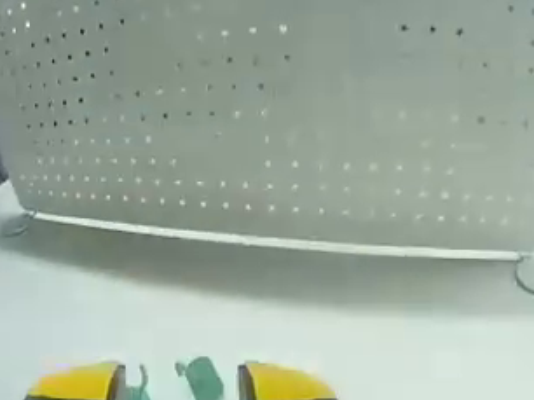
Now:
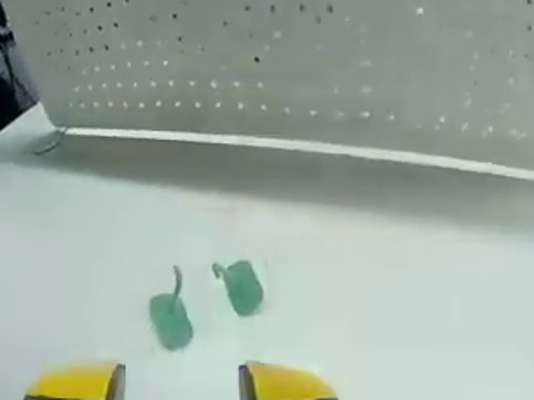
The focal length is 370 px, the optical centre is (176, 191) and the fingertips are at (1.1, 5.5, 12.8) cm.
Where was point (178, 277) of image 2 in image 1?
[144, 374]
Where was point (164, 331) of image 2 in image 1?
out of view
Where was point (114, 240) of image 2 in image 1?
[82, 332]
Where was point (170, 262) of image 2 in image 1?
[136, 359]
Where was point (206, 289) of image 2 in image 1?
[170, 384]
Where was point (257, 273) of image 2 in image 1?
[217, 369]
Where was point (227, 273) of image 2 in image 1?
[189, 370]
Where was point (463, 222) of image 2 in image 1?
[418, 307]
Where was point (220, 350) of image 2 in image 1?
out of view
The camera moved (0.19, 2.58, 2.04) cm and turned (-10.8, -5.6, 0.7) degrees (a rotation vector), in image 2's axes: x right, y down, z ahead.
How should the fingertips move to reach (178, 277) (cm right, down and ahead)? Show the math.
Match in image 1: (144, 374)
Lens distortion: too large to triangulate
Depth by eye ≈ 28.4 cm
Right of the camera = (x - centre x) × depth / focal length = (178 - 176) × 28.4 / 370 = 0.2 cm
Down from the camera = (y - centre y) × depth / focal length = (277 - 191) × 28.4 / 370 = 6.6 cm
From the fingertips = (right, down, depth) - fingertips = (0.2, 6.6, 28.4) - (1.1, 5.5, 12.8) = (-0.9, 1.1, 15.6) cm
Would closing now pinch that exact spot? no
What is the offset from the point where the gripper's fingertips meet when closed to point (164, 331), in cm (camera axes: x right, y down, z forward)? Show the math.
Match in image 1: out of view, so can't triangulate
Depth by eye ≈ 24.0 cm
Right of the camera ≈ -0.8 cm
Down from the camera ≈ 9.5 cm
From the fingertips = (right, down, depth) - fingertips = (-0.8, 9.5, 24.0) - (1.1, 5.5, 12.8) = (-1.9, 4.0, 11.2) cm
Would closing now pinch that exact spot? no
